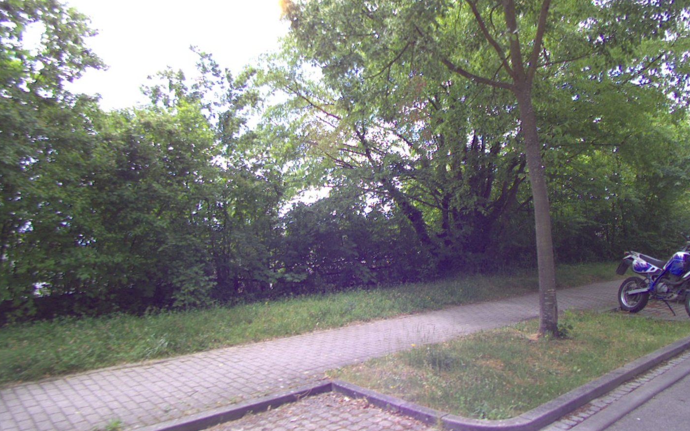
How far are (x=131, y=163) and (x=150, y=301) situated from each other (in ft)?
8.68

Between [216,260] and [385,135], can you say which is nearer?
[216,260]

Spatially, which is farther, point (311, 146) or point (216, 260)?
point (311, 146)

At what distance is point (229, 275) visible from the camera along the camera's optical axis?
1151 cm

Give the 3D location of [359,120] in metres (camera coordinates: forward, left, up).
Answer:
(11.76, -0.33, 2.19)

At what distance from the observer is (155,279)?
29.5 feet

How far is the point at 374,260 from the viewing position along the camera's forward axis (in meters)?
13.8

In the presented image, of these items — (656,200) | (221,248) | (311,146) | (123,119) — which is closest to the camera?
(123,119)

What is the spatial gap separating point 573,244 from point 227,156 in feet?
42.2

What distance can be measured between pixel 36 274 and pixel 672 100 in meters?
13.7

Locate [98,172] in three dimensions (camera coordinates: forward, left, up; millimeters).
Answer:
(7082, 3664, 615)

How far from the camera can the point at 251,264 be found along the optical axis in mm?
11315

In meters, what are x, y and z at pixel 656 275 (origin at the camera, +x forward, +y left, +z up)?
(8.47, -5.29, -0.99)

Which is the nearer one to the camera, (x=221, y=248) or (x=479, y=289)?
(x=479, y=289)

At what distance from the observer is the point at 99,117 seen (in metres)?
7.42

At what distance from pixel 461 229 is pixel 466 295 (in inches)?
146

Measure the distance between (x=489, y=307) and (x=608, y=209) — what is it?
10438 millimetres

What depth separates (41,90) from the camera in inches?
296

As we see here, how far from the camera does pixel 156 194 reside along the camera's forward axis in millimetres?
7755

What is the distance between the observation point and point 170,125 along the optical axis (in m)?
8.66

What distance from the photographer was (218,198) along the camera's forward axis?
10.8m

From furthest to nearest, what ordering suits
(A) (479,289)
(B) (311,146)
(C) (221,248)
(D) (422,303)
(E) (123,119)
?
(B) (311,146)
(C) (221,248)
(A) (479,289)
(D) (422,303)
(E) (123,119)

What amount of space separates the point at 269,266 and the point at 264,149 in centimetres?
292
